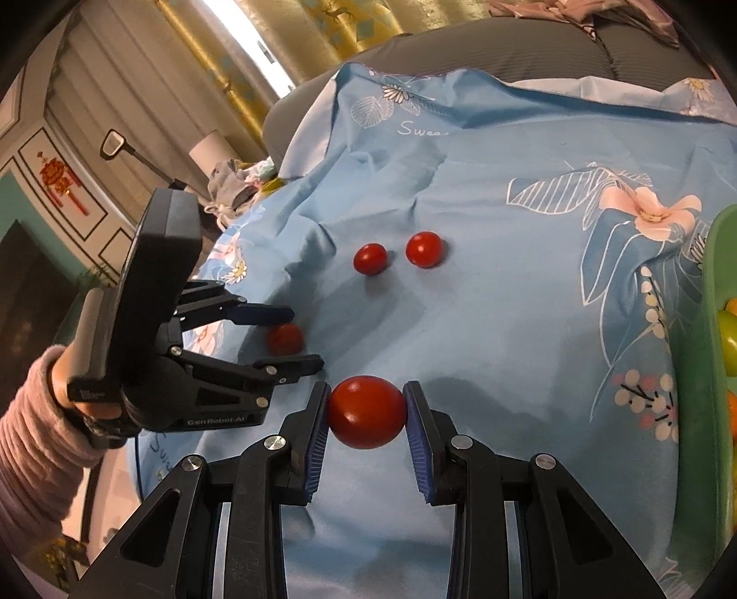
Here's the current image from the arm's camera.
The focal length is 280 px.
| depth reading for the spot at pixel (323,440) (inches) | 3.7 |
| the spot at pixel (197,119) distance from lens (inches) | 35.1 |
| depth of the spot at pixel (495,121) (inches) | 13.5 |
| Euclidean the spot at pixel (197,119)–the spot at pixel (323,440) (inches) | 57.1 |
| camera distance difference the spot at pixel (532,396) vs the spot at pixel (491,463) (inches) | 2.4 |
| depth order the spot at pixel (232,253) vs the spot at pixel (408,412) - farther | spot at pixel (232,253) |
